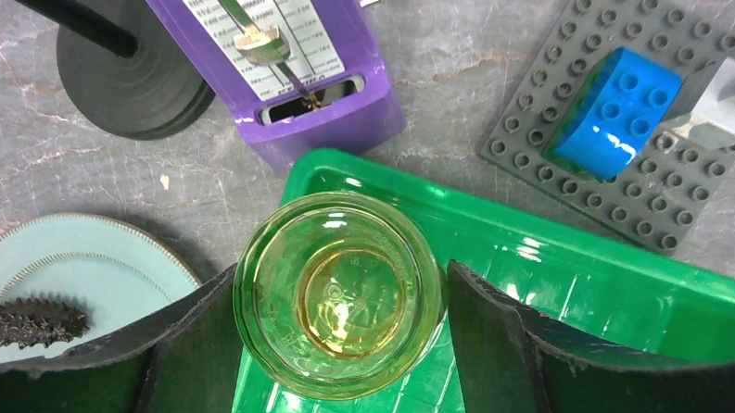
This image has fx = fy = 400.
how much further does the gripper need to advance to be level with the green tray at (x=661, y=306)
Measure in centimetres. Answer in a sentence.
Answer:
The forward offset of the green tray at (x=661, y=306) from the gripper's fingertips along the gripper's axis is 3.4 centimetres.
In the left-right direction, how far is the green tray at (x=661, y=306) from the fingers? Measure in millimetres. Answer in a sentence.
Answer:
The arm's lateral step to align the jaws with the green tray at (x=661, y=306) is 189 millimetres to the right.
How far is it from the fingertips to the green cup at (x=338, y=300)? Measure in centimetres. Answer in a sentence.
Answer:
The distance separating the green cup at (x=338, y=300) from the fingertips is 2.3 centimetres.
